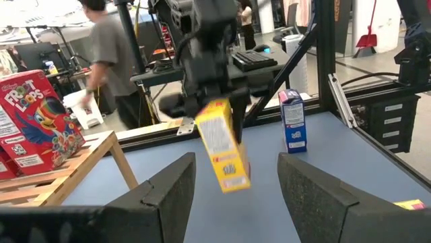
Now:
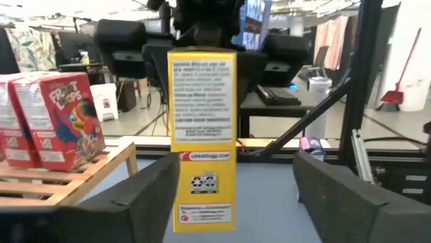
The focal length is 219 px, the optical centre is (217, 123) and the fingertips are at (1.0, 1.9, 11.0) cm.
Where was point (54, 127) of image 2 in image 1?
[20, 130]
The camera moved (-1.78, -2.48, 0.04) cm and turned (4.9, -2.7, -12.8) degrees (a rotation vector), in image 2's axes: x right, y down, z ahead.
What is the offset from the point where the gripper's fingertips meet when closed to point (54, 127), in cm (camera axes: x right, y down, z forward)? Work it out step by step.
Same point in image 1: (20, 130)
Lens distortion: small
Without the rotation = (20, 130) rotated by (-4.9, 2.7, 12.8) degrees = (39, 107)
Parallax in y = 107 - 127 = -20 px
Pixels from centre = 107 - 123 = -16 px
Depth = (focal length * move down - pixels from centre * move ahead) / parallax = (219 * (-2.48) - (-16) * 0.04) / (-20) = (-543.12 - (-0.64)) / (-20) = -542.48 / (-20) = 27.1 cm
Right of the camera: about -20.5 cm
Down from the camera: about 0.5 cm
From the fingertips = (right, down, depth) - fingertips = (-20.5, 0.5, 27.1) - (1.0, 1.9, 11.0) = (-21.5, -1.4, 16.1) cm
Between the fingers? no
